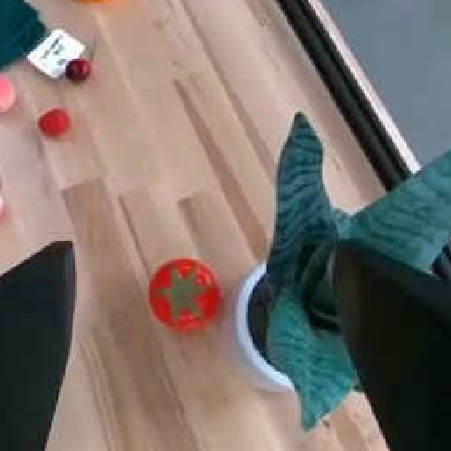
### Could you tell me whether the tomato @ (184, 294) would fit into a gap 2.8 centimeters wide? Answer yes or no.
no

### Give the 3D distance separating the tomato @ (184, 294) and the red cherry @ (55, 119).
approx. 19.2 centimeters

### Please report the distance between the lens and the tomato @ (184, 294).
approx. 42.2 centimeters

